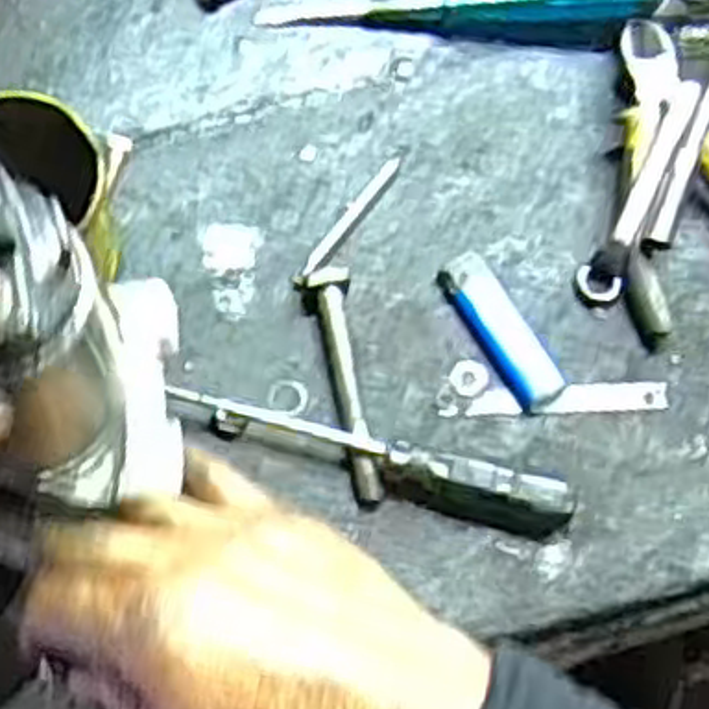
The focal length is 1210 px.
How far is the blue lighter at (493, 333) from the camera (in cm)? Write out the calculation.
Edge pixels: (451, 260), (549, 405)
Physical span parallel to the image plane ≈ 8.4 cm
Span in the image = sqrt((549 - 451)^2 + (405 - 260)^2) = 175 px
Depth = focal length * physical span / span in the image = 1210 * 8.4 / 175 = 58.1 cm
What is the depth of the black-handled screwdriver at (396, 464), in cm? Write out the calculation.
Edge pixels: (180, 417), (572, 517)
Physical span parallel to the image plane ≈ 18.4 cm
Span in the image = sqrt((572 - 180)^2 + (517 - 417)^2) = 405 px
Depth = focal length * physical span / span in the image = 1210 * 18.4 / 405 = 55.0 cm
